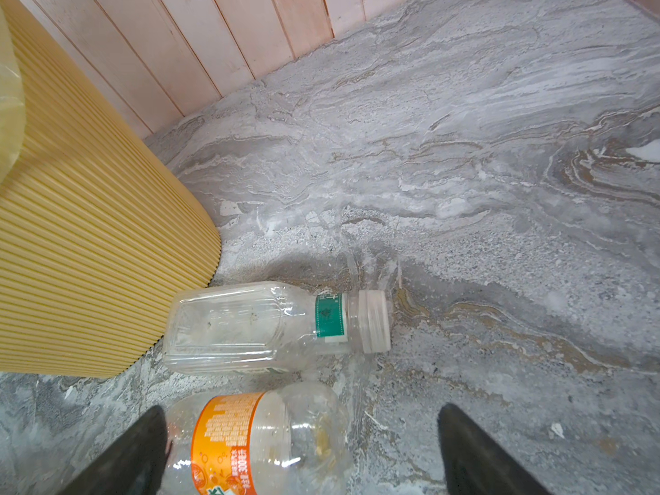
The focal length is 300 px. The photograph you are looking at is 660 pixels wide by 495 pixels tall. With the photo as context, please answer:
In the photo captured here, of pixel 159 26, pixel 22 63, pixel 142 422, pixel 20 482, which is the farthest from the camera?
pixel 159 26

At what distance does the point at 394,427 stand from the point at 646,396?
136 millimetres

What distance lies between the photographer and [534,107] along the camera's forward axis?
0.281 m

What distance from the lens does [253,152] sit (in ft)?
1.255

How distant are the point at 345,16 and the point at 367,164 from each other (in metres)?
0.274

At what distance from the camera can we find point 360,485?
196 millimetres

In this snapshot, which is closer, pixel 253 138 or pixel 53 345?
pixel 53 345

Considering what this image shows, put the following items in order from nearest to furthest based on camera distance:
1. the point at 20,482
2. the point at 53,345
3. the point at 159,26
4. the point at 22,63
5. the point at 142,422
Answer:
the point at 142,422 < the point at 22,63 < the point at 53,345 < the point at 20,482 < the point at 159,26

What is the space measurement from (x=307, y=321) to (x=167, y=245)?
142 mm

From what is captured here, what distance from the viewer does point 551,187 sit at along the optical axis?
24.5 centimetres

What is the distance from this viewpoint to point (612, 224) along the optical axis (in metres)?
0.221

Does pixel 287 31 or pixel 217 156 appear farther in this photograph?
pixel 287 31

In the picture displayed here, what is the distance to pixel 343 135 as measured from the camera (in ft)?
1.125

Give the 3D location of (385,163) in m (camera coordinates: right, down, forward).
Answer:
(0.053, -0.078, 0.307)

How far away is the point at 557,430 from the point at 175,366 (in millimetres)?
245

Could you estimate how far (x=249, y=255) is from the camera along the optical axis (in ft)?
1.015

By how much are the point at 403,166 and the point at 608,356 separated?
194mm

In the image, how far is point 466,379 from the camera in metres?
0.205

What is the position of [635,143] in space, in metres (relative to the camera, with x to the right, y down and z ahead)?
(0.221, -0.070, 0.240)

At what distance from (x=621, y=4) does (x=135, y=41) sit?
22.19 inches

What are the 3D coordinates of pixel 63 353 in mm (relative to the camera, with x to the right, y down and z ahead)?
(-225, 83, 234)

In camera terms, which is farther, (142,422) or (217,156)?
(217,156)

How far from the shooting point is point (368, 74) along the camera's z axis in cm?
37.5
